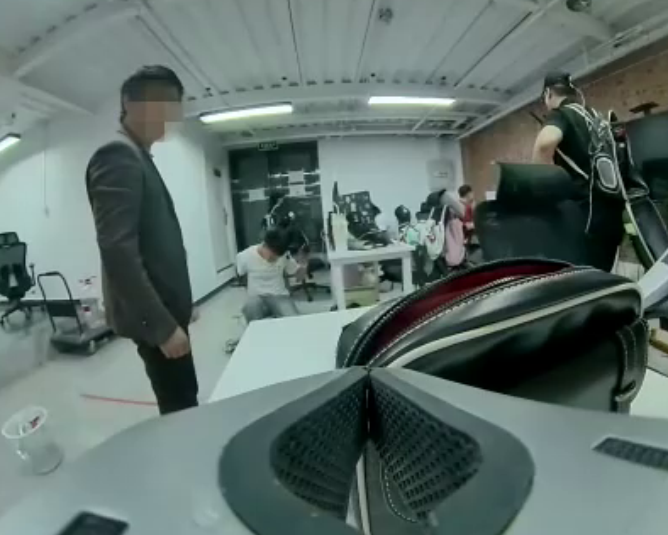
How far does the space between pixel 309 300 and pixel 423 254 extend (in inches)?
63.64

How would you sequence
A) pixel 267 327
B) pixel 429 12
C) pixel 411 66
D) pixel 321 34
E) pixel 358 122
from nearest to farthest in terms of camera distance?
pixel 267 327, pixel 429 12, pixel 321 34, pixel 411 66, pixel 358 122

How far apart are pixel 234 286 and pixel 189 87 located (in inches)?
117.46

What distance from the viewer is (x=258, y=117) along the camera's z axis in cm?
367.2

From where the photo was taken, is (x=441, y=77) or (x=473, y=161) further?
(x=473, y=161)

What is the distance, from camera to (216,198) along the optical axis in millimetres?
4134

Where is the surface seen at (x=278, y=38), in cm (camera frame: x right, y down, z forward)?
(-60.2, -222.0, 195.2)

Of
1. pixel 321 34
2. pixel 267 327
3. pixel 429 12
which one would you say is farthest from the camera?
pixel 321 34

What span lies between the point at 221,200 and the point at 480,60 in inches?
177.15

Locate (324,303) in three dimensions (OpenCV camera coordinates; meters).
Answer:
(-0.111, 0.428, 3.002)

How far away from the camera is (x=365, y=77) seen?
9.145ft

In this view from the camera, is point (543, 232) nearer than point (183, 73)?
Yes

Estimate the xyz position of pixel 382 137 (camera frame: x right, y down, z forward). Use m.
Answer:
(0.831, -2.315, 4.163)

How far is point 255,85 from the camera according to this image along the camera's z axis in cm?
283.7

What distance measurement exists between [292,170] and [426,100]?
254.9 cm

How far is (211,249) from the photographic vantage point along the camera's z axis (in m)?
3.84

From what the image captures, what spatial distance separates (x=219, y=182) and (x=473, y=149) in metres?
4.74

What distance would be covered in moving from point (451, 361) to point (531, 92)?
416.5cm

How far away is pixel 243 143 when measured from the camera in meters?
4.13

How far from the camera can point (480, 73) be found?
249.6 centimetres

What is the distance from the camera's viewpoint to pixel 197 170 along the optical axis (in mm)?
3486

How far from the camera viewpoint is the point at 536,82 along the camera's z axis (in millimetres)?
2332

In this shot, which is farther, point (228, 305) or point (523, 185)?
point (228, 305)
